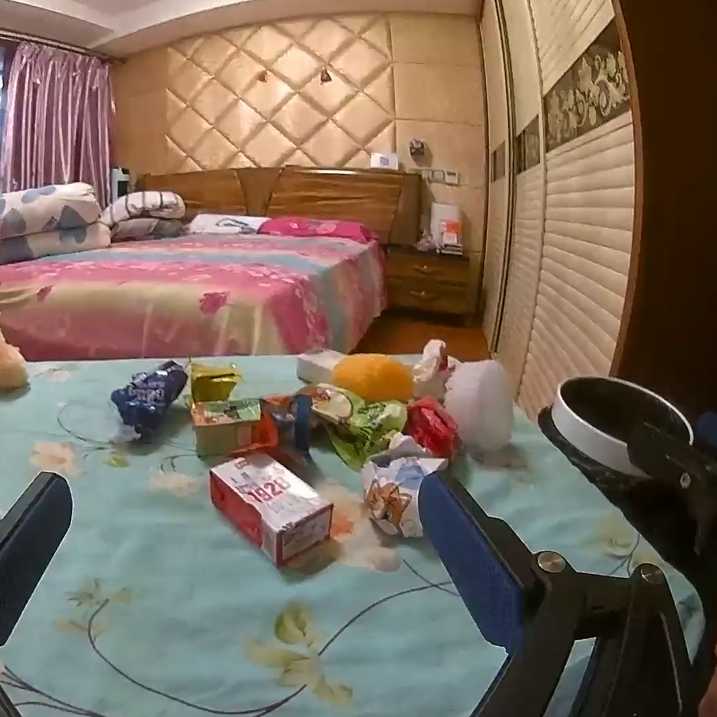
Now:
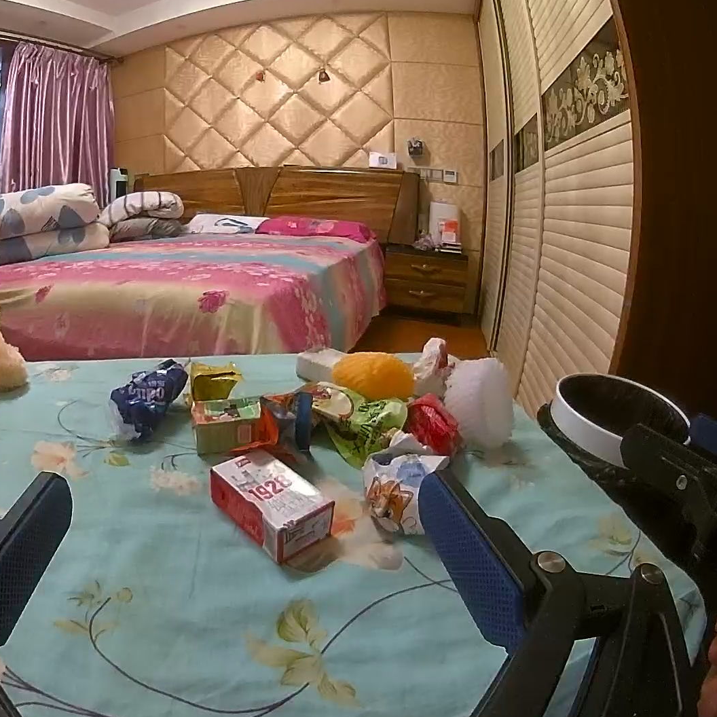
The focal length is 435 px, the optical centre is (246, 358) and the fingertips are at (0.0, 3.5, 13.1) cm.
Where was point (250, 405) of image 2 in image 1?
[249, 406]
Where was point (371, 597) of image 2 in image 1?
[369, 598]
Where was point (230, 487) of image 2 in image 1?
[229, 489]
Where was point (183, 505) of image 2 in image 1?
[182, 506]
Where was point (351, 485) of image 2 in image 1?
[350, 487]
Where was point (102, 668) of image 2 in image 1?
[100, 668]
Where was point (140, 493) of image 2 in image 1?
[140, 494]
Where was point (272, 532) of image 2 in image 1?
[271, 534]
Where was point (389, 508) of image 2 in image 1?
[388, 511]
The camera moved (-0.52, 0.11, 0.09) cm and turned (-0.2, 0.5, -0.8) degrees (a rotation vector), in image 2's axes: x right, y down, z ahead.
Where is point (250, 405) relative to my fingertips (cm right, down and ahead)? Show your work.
Match in image 1: (249, 406)
Lens distortion: small
With the camera's turn undone = (249, 406) rotated by (0.2, -0.5, 0.8) degrees = (245, 404)
Parallax in x = 245 - 250 = -5 px, too small to triangulate
Estimated depth ≈ 40.0 cm
Right of the camera = (x - centre x) · depth / focal length = (250 - 246) · 40.0 / 435 = 0.4 cm
Down from the camera = (y - centre y) · depth / focal length = (405 - 358) · 40.0 / 435 = 4.3 cm
From the fingertips = (right, down, depth) - fingertips = (0.4, 4.3, 40.0) - (0.0, 3.5, 13.1) = (0.4, 0.8, 26.9) cm
Between the fingers? no
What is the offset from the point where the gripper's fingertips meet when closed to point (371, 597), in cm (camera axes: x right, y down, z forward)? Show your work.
Match in image 1: (369, 598)
Lens distortion: too large to triangulate
Estimated depth ≈ 21.6 cm
Right of the camera ≈ 7.2 cm
Down from the camera ≈ 13.8 cm
From the fingertips = (right, down, depth) - fingertips = (7.2, 13.8, 21.6) - (0.0, 3.5, 13.1) = (7.2, 10.3, 8.5) cm
Between the fingers? no
